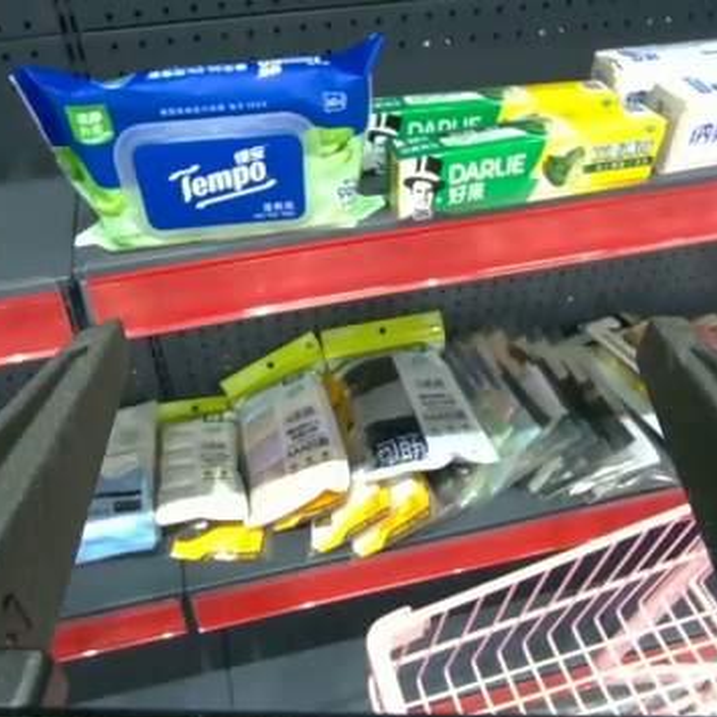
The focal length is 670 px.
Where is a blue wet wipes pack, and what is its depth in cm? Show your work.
Location: (222, 151)
Endpoints: (56, 159), (366, 131)
Size in pixels = √((366 − 56)² + (159 − 131)²) = 311 px
Actual size ≈ 18.0 cm
Distance = focal length × actual size ÷ size in pixels = 670 × 18.0 ÷ 311 = 38.8 cm
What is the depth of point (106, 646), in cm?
73.6
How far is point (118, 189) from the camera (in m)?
0.39
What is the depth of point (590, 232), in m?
0.48
